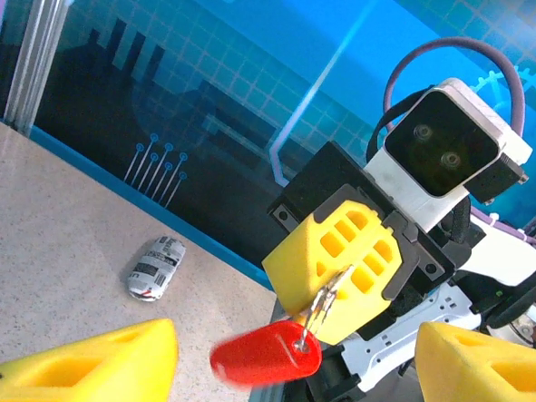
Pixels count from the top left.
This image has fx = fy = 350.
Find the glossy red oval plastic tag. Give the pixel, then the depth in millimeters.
(x=268, y=353), 115 millimetres
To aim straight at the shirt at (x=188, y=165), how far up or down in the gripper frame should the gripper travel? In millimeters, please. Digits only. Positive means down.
Not in this picture.
